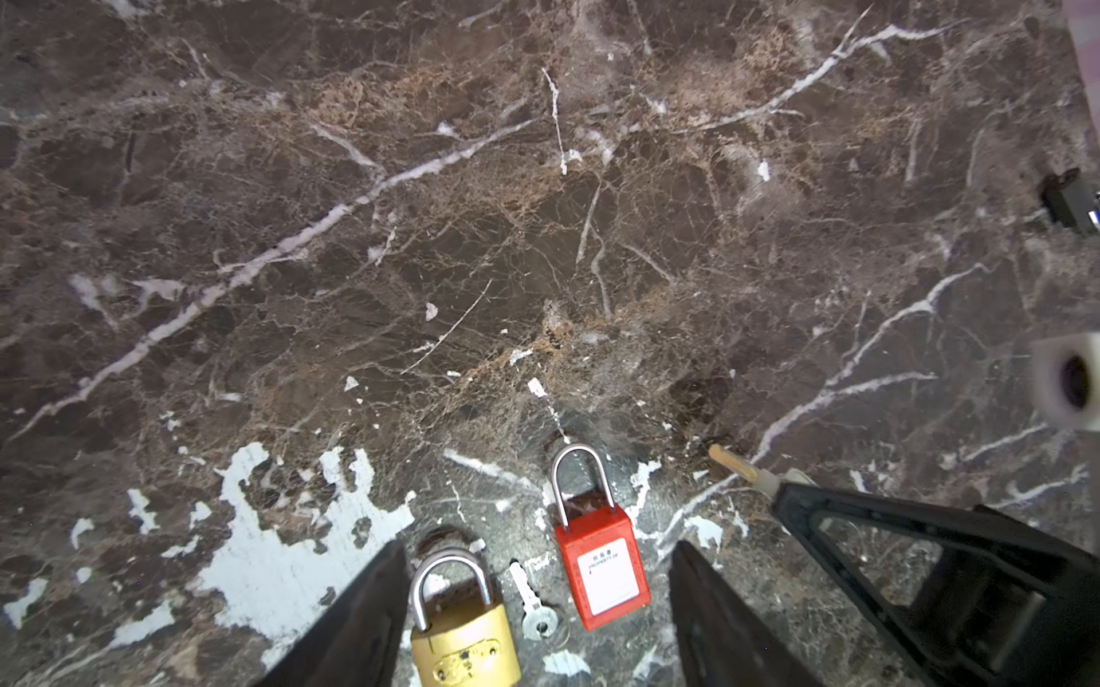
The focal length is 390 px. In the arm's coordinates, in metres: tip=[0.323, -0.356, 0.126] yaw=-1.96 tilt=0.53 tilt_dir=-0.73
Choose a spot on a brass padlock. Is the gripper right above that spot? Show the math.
Brass padlock: pixel (464, 643)
Going straight down, the gripper lands at: (488, 451)
Gap right in the image ~ -0.013 m
Gap up in the image ~ -0.084 m
Image right, in the arm's axes = (cos(yaw), sin(yaw)) = (cos(-1.96), sin(-1.96)) = (-0.379, -0.925)
Image up, in the arm's axes = (-sin(yaw), cos(yaw)) = (0.925, -0.379)
Move = gap right * image right + gap up * image up = -0.013 * (-0.379, -0.925) + (-0.084) * (0.925, -0.379) = (-0.073, 0.044) m
Goal = tip + move = (0.323, -0.356) + (-0.073, 0.044) = (0.250, -0.312) m
Distance to move = sqrt((-0.073)**2 + 0.044**2) = 0.085 m
Lined up (within 0.02 m)? 0.085 >= 0.02, so no
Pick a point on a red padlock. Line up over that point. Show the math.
Red padlock: pixel (600, 571)
Going straight down, the gripper lands at: (488, 451)
Gap right in the image ~ 0.056 m
Gap up in the image ~ -0.057 m
Image right, in the arm's axes = (cos(yaw), sin(yaw)) = (cos(-1.96), sin(-1.96)) = (-0.379, -0.925)
Image up, in the arm's axes = (-sin(yaw), cos(yaw)) = (0.925, -0.379)
Move = gap right * image right + gap up * image up = 0.056 * (-0.379, -0.925) + (-0.057) * (0.925, -0.379) = (-0.074, -0.030) m
Goal = tip + move = (0.323, -0.356) + (-0.074, -0.030) = (0.249, -0.386) m
Distance to move = sqrt((-0.074)**2 + (-0.030)**2) = 0.080 m
Lined up before moving (within 0.02 m)? 0.080 >= 0.02, so no
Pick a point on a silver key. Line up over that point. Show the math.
Silver key: pixel (527, 591)
Going straight down, the gripper lands at: (488, 451)
Gap right in the image ~ 0.021 m
Gap up in the image ~ -0.072 m
Image right, in the arm's axes = (cos(yaw), sin(yaw)) = (cos(-1.96), sin(-1.96)) = (-0.379, -0.925)
Image up, in the arm's axes = (-sin(yaw), cos(yaw)) = (0.925, -0.379)
Move = gap right * image right + gap up * image up = 0.021 * (-0.379, -0.925) + (-0.072) * (0.925, -0.379) = (-0.075, 0.008) m
Goal = tip + move = (0.323, -0.356) + (-0.075, 0.008) = (0.248, -0.348) m
Distance to move = sqrt((-0.075)**2 + 0.008**2) = 0.075 m
Lined up before moving (within 0.02 m)? 0.075 >= 0.02, so no
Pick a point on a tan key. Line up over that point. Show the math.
Tan key: pixel (735, 465)
Going straight down, the gripper lands at: (488, 451)
Gap right in the image ~ 0.137 m
Gap up in the image ~ -0.011 m
Image right, in the arm's axes = (cos(yaw), sin(yaw)) = (cos(-1.96), sin(-1.96)) = (-0.379, -0.925)
Image up, in the arm's axes = (-sin(yaw), cos(yaw)) = (0.925, -0.379)
Move = gap right * image right + gap up * image up = 0.137 * (-0.379, -0.925) + (-0.011) * (0.925, -0.379) = (-0.062, -0.123) m
Goal = tip + move = (0.323, -0.356) + (-0.062, -0.123) = (0.261, -0.479) m
Distance to move = sqrt((-0.062)**2 + (-0.123)**2) = 0.138 m
Lined up before moving (within 0.02 m)? 0.138 >= 0.02, so no
